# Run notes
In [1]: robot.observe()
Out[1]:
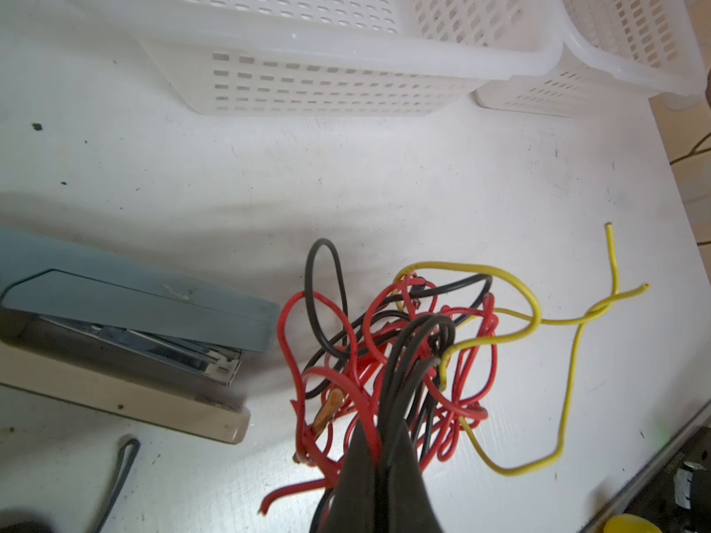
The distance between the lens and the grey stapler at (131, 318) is 14.5 centimeters.
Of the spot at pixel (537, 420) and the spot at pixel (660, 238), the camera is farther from the spot at pixel (660, 238).
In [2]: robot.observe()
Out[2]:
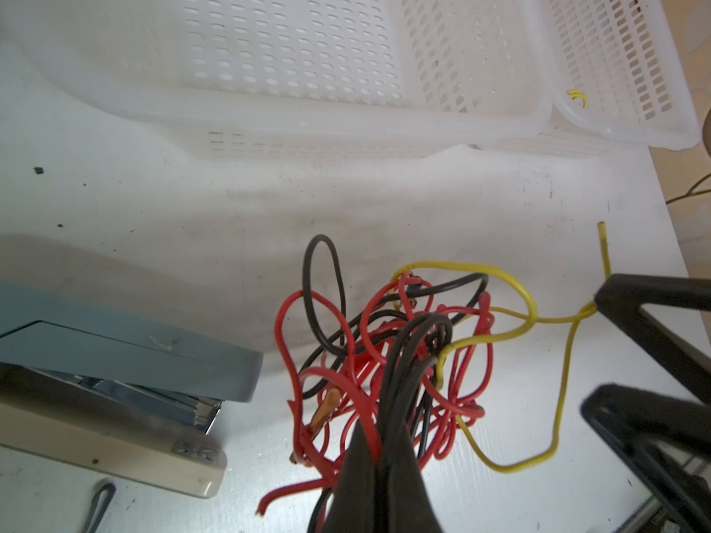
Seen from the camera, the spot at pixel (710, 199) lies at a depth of 43.2 centimeters.
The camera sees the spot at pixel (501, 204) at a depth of 30.3 centimeters.
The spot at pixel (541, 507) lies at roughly 24.9 centimeters from the camera.
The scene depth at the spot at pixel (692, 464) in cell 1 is 28.9 centimeters.
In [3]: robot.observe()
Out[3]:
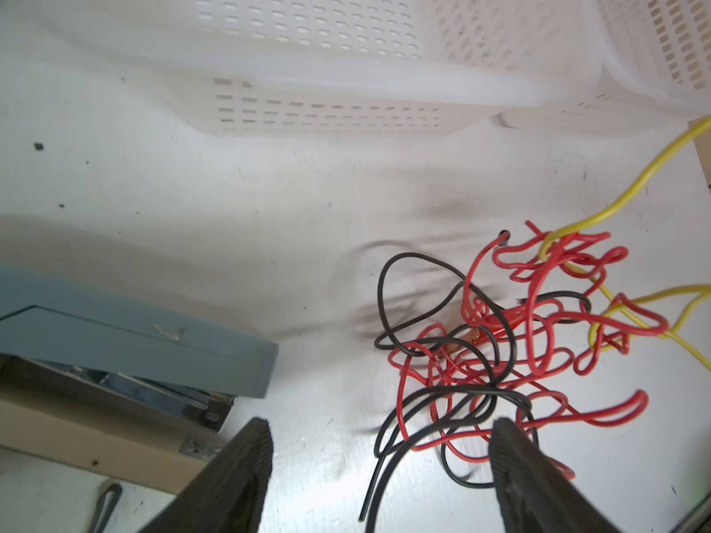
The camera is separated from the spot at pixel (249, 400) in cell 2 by 16.7 centimeters.
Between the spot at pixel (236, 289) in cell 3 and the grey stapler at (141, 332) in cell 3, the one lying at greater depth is the spot at pixel (236, 289) in cell 3.
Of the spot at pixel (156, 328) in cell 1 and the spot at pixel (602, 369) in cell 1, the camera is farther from the spot at pixel (602, 369) in cell 1.
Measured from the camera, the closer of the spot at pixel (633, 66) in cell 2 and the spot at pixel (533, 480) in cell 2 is the spot at pixel (533, 480) in cell 2.
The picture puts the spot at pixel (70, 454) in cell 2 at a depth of 13.6 centimeters.
